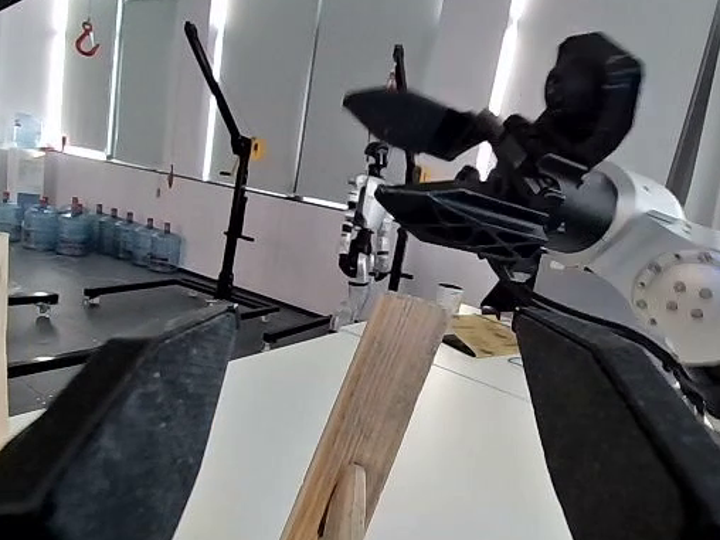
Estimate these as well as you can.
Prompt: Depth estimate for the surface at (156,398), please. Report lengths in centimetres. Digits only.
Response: 6.7

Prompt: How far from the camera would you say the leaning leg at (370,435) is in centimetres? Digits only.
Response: 14.2

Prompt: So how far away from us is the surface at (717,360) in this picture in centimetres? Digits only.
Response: 22.4

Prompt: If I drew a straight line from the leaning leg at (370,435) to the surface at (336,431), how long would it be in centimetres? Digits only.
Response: 1.2

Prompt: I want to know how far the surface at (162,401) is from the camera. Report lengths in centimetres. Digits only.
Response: 6.9

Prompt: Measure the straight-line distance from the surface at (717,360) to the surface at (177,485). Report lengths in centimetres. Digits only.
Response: 27.2

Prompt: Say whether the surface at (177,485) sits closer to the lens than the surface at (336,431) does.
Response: Yes

